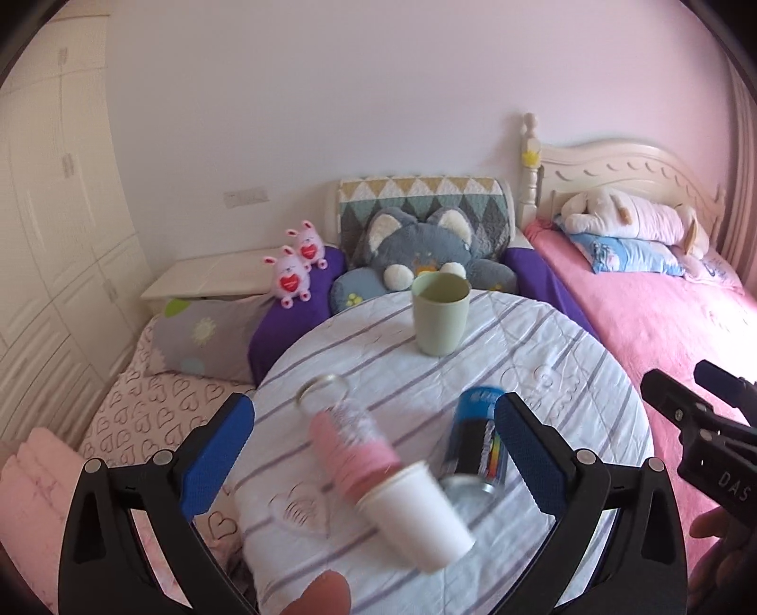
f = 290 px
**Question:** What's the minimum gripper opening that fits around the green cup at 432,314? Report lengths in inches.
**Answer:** 2.8in

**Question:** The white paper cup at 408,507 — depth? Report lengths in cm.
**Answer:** 19.2cm

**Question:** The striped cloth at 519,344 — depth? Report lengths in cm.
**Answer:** 40.6cm

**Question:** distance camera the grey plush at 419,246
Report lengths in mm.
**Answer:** 950mm

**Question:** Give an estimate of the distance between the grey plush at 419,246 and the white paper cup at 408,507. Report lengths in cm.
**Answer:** 85.3cm

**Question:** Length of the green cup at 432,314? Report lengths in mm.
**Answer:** 119mm

